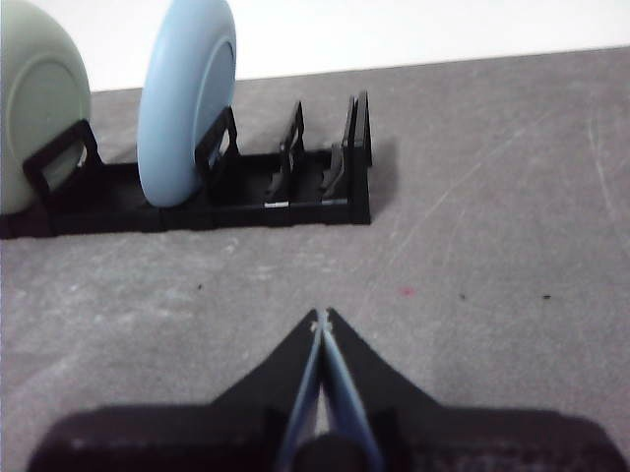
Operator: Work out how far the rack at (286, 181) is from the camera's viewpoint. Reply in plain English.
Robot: Around 40.1 centimeters.
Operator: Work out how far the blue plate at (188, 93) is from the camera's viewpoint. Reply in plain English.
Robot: Around 31.9 centimeters.
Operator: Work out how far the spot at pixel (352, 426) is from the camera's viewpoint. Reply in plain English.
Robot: Around 8.6 centimeters.
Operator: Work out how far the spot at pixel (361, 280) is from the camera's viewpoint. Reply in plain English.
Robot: Around 32.6 centimeters.
